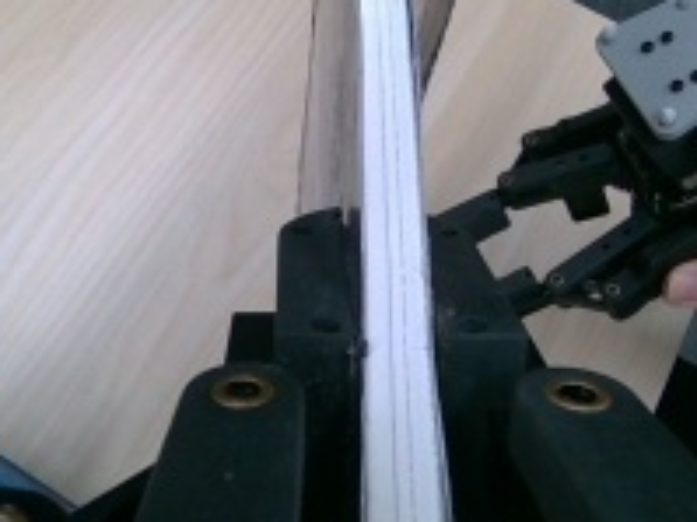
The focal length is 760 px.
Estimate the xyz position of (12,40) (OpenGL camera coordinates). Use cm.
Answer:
(-21.6, 14.2, -47.1)

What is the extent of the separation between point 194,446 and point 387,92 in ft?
0.155

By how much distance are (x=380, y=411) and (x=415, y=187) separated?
27 millimetres

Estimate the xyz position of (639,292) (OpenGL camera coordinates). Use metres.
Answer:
(0.112, -0.012, -0.300)

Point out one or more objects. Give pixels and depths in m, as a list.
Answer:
- stacked pages (387,169): 0.088 m

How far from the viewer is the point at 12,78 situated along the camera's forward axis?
46.2 centimetres

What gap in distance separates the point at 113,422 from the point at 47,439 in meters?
0.035

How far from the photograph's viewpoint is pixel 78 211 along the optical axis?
43.4 cm

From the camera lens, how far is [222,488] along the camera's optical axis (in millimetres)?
62

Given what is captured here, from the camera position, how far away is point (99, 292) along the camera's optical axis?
41.8cm

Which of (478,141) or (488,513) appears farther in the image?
(478,141)

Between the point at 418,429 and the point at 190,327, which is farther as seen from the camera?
the point at 190,327

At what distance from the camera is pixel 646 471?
0.065 m

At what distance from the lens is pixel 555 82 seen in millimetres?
503

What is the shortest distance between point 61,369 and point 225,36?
235mm

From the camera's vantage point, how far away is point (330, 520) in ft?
0.269

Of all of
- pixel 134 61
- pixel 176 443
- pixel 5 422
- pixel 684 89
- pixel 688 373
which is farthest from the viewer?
pixel 688 373

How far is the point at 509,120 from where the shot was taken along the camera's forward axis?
48.9 cm
